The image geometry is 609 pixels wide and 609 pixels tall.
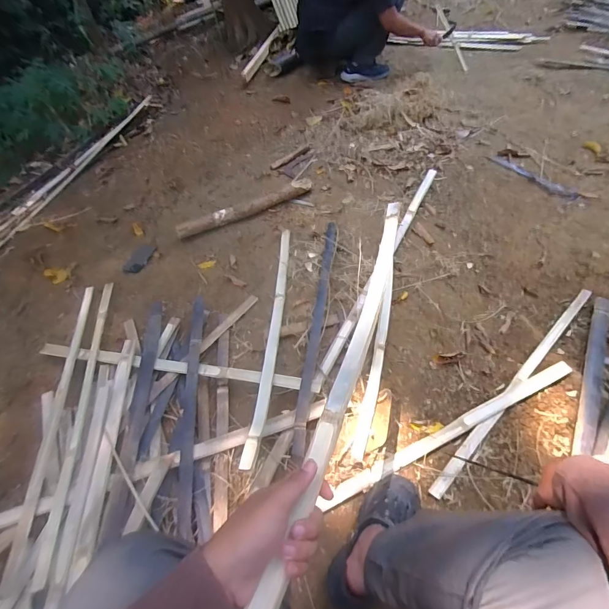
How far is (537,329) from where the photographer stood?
1.18m

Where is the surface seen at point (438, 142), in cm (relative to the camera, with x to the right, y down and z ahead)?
(62.4, -75.6, 174.7)

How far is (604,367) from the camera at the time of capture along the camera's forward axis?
108.8 cm

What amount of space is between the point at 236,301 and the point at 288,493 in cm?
94.2

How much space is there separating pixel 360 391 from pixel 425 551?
482mm

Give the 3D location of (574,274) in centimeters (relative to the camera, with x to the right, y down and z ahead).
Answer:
(93.3, -10.3, 129.6)

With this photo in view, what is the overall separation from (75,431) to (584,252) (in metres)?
1.73

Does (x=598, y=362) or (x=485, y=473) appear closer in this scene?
(x=485, y=473)

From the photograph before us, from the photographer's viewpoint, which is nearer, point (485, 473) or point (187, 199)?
point (485, 473)

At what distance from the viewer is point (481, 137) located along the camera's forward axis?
1.77 meters

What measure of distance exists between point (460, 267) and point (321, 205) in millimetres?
600

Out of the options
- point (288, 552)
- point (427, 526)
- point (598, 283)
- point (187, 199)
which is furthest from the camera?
point (187, 199)

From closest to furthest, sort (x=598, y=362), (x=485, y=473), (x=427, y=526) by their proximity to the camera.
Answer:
(x=427, y=526)
(x=485, y=473)
(x=598, y=362)

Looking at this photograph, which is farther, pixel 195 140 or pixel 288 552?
pixel 195 140

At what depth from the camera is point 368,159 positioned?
5.614ft

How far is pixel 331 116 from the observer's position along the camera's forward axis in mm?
1959

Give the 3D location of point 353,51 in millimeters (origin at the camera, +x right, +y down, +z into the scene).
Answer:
(270, -1407, 2081)

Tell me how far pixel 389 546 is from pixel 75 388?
0.92 m

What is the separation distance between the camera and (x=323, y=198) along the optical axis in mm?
1584

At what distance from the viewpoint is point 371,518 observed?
2.577 ft

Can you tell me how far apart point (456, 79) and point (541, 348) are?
1.72m

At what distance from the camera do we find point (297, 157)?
1768 millimetres

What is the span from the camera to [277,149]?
1.82 meters
